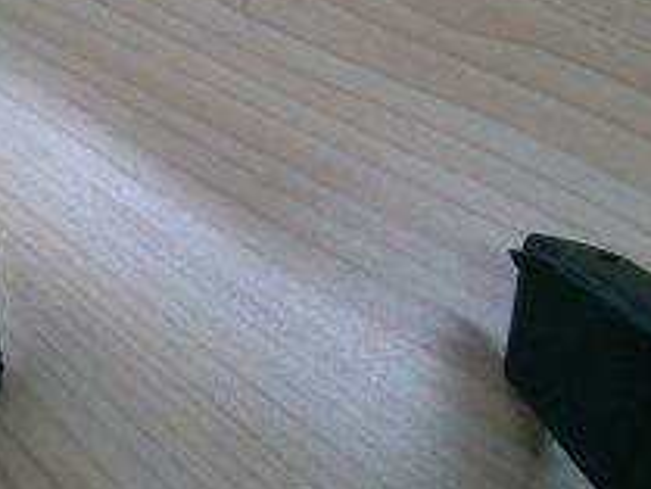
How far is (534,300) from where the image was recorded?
3.57 inches

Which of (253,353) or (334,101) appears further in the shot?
(334,101)

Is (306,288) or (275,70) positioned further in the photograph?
(275,70)

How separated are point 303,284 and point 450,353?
0.083ft

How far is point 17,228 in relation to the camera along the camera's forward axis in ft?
0.366

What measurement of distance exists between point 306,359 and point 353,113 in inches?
1.96

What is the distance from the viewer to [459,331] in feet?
0.379

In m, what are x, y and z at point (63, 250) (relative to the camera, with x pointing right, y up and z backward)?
(-0.045, -0.001, -0.111)

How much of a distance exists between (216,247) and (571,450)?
0.198 ft

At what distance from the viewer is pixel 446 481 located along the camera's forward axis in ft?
0.343

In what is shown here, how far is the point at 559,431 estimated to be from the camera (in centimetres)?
8.8

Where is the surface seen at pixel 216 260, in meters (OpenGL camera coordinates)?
(-0.019, -0.003, -0.115)

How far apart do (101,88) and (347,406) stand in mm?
75

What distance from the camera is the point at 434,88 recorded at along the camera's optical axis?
138 millimetres

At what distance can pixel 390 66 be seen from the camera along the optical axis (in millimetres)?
139

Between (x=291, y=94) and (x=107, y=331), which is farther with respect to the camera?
(x=291, y=94)

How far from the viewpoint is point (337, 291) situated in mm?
115

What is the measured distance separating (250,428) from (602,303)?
0.170ft

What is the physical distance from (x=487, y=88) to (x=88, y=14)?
83 millimetres

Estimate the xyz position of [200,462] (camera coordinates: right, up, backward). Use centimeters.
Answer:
(-1.9, -3.2, -10.0)

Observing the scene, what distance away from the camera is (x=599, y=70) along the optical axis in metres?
0.145
